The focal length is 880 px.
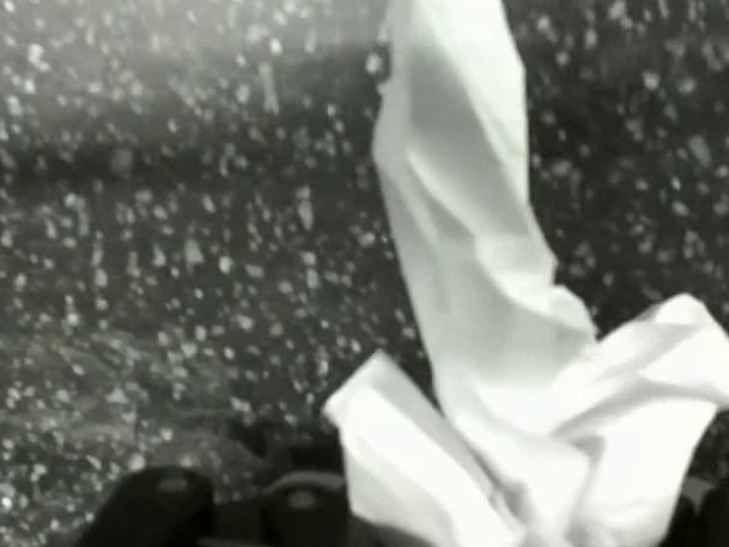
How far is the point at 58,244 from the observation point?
0.156 m

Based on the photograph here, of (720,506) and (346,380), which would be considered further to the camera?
(346,380)

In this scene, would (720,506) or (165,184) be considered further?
(165,184)

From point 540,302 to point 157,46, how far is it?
76mm

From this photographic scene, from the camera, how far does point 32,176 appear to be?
0.501 feet

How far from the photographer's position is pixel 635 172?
0.146 metres

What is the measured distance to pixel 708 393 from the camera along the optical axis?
0.465ft

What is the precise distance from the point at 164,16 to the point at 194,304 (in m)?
0.049

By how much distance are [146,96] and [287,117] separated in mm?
24

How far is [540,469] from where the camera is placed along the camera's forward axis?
0.142 m

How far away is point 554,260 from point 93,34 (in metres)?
0.085

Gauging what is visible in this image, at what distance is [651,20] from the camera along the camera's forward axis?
14.0 cm

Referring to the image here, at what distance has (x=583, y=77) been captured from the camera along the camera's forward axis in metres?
0.143

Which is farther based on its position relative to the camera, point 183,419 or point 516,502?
point 183,419

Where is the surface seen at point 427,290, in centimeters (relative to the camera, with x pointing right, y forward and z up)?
(1.1, 15.1, -0.3)

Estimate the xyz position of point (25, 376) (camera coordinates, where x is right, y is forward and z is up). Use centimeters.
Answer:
(-6.5, 16.3, -2.0)

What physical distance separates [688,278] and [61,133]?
10.9cm

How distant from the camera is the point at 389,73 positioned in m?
0.144

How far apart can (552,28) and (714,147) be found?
3.2cm

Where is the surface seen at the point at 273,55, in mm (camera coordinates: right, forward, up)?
(-15, 145, 35)

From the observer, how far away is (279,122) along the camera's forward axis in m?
0.147
